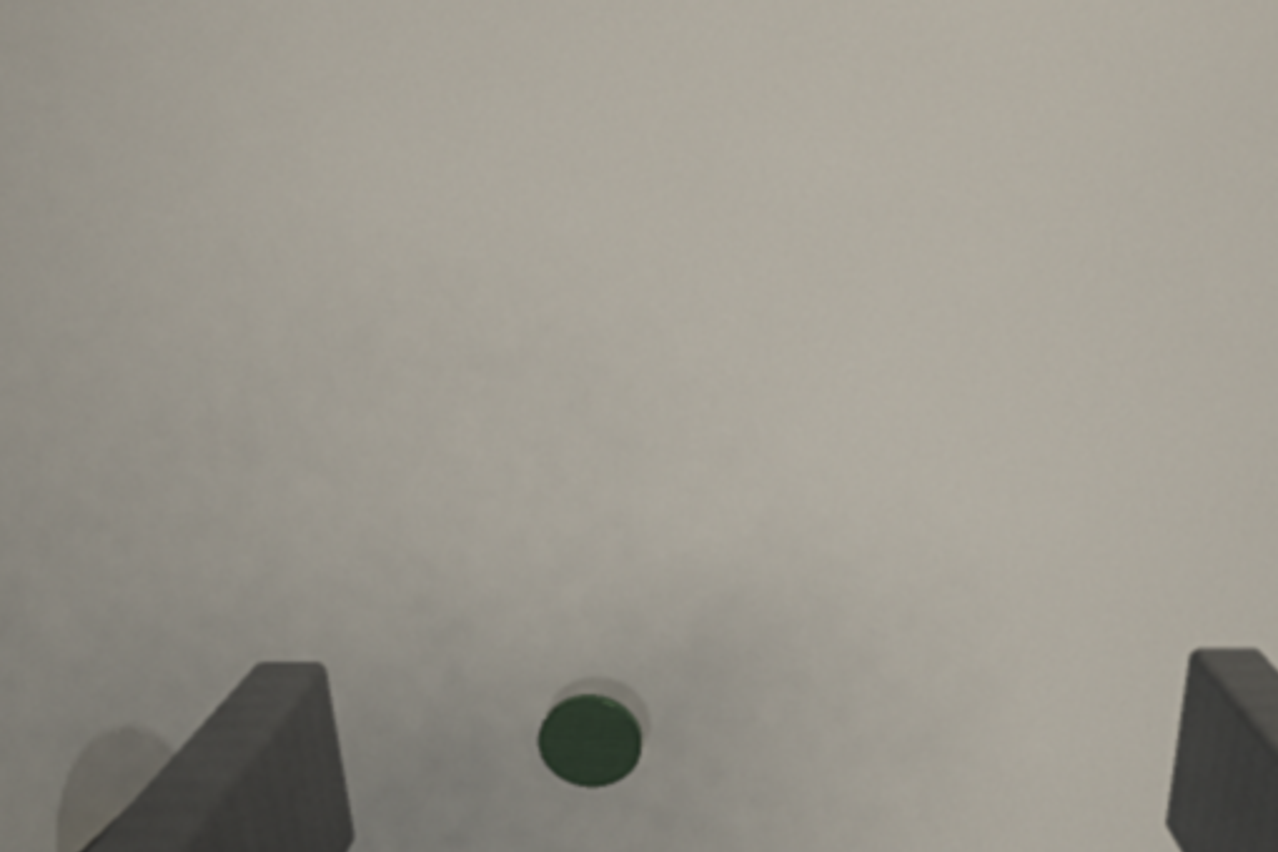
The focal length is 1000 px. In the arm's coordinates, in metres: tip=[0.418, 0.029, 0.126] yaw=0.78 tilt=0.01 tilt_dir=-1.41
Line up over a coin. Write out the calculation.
Coin: pixel (590, 740)
Going straight down, the gripper lands at: (758, 460)
Gap right in the picture ≈ -0.032 m
Gap up in the picture ≈ -0.053 m
Picture right, in the arm's axes = (cos(yaw), sin(yaw)) = (cos(0.78), sin(0.78)) = (0.711, 0.703)
Picture up, in the arm's axes = (-sin(yaw), cos(yaw)) = (-0.703, 0.711)
Move = gap right × picture right + gap up × picture up = -0.032 × (0.711, 0.703) + (-0.053) × (-0.703, 0.711) = (0.015, -0.060) m
Target = tip + move = (0.418, 0.029) + (0.015, -0.060) = (0.433, -0.031) m
Length of the move = √(0.015² + (-0.060)²) = 0.062 m
Lined up to begin with (within 0.02 m)? 0.062 ≥ 0.02, so no
